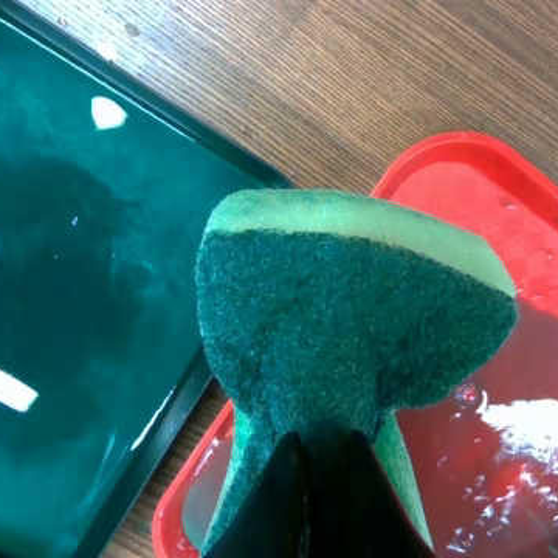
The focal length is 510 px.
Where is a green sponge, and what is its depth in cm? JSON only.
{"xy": [358, 310], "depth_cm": 9.4}
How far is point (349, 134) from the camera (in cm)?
26.0
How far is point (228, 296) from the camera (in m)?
0.096
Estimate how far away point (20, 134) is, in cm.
23.4
